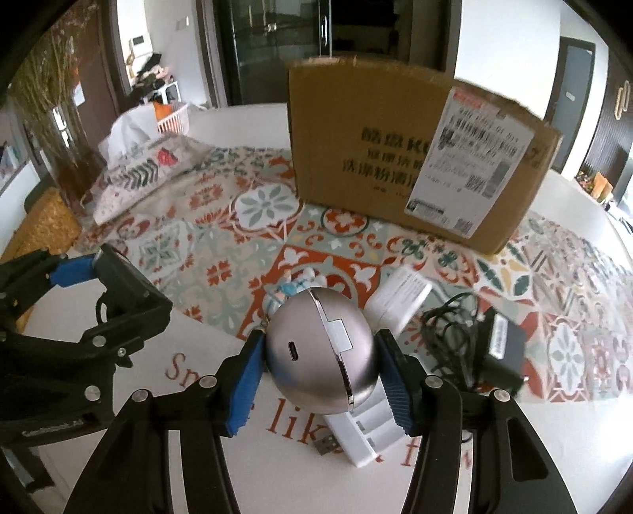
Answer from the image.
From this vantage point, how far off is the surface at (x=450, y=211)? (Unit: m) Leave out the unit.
0.198
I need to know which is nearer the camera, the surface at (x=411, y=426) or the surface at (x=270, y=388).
surface at (x=411, y=426)
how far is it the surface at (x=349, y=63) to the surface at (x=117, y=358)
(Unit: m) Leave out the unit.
0.229
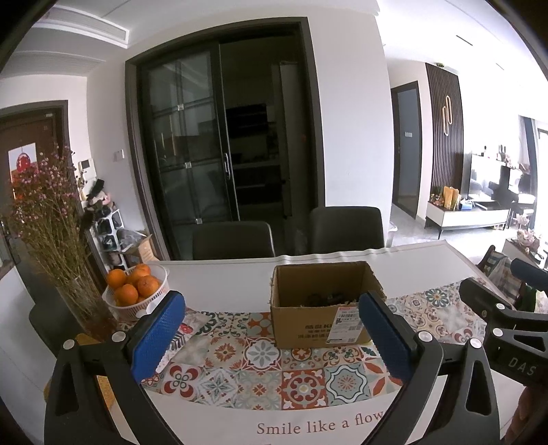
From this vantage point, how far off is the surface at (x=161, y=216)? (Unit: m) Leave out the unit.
1.799
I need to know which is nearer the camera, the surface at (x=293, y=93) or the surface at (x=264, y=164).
surface at (x=293, y=93)
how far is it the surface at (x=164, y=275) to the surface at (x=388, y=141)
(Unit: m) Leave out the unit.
1.715
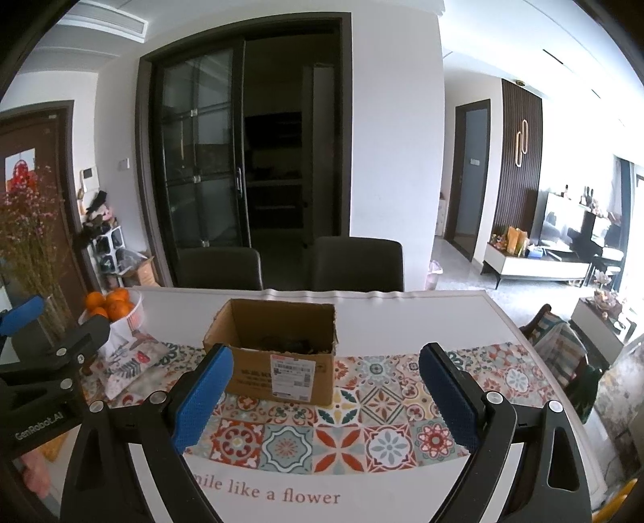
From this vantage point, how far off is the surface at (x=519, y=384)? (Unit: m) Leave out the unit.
0.433
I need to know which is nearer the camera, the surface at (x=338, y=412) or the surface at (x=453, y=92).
surface at (x=338, y=412)
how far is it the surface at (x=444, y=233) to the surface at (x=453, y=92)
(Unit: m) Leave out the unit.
2.307
